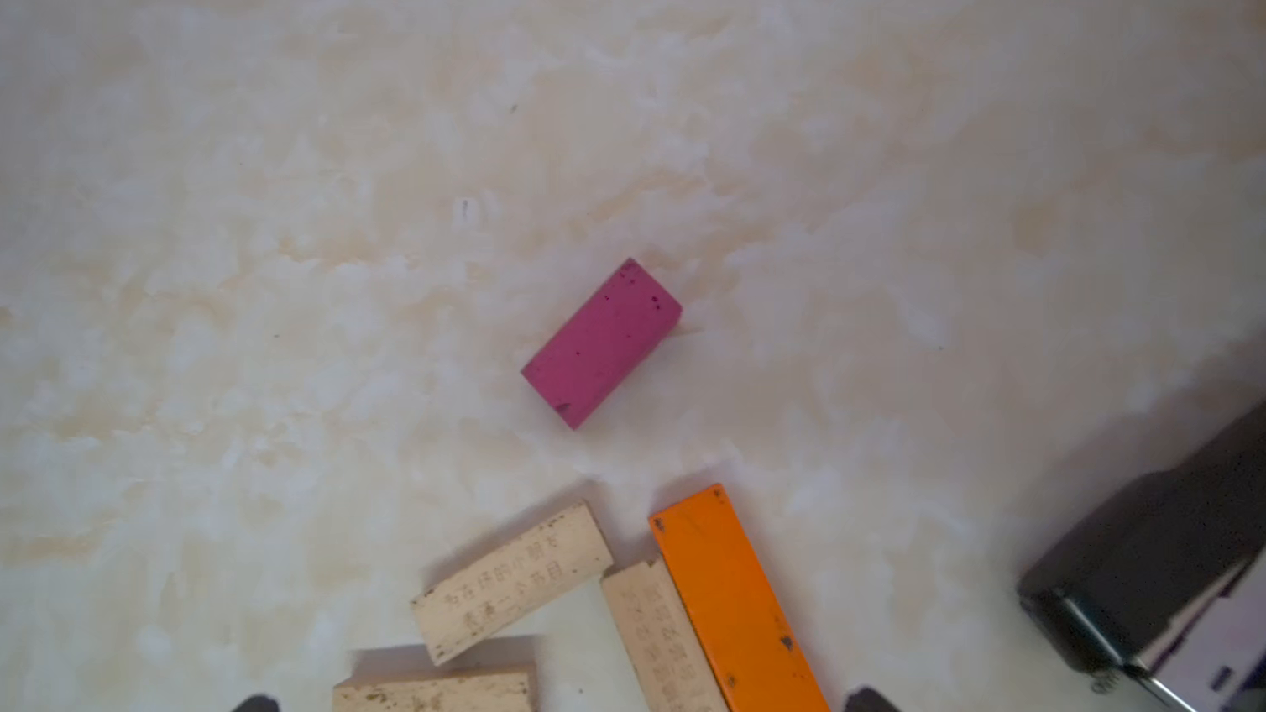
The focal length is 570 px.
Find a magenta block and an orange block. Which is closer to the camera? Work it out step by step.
Magenta block: at (629, 313), depth ≈ 21.5 cm
Orange block: at (740, 625), depth ≈ 19.2 cm
Compare the depths: 19.2 < 21.5
Closer to the camera: orange block
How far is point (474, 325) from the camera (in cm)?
24.1
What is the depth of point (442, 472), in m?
0.233
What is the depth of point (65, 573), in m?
0.253
